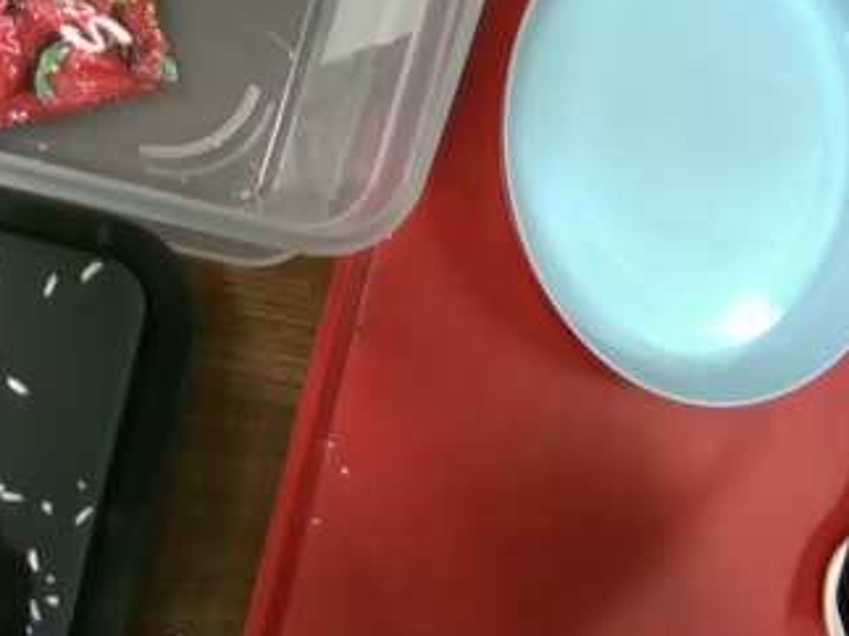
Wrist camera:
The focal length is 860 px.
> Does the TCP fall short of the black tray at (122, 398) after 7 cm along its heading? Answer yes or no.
yes
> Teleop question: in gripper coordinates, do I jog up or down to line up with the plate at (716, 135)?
In the tool frame, pointing straight at the plate at (716, 135) requires the gripper to move down.
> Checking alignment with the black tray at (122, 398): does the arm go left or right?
Left for the black tray at (122, 398).
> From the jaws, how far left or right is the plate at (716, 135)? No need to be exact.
It's 10 cm to the right.
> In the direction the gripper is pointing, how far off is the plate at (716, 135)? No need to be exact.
Still 23 cm.
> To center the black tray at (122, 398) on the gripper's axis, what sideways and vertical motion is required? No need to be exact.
The gripper should go 9 cm to the left and 7 cm down.
